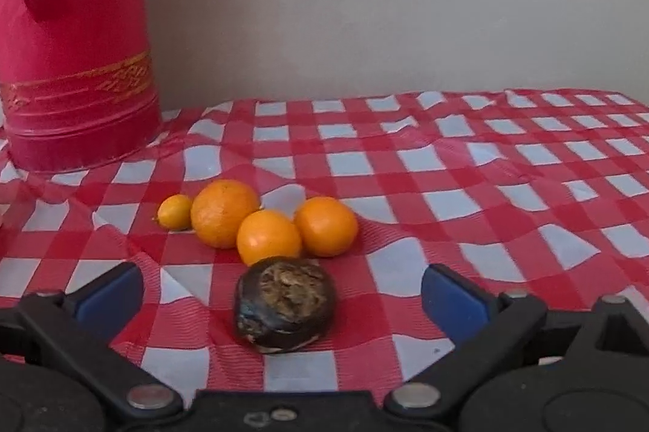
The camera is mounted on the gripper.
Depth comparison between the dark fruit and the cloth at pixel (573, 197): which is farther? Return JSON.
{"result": "cloth"}

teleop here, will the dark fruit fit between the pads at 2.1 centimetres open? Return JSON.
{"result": false}

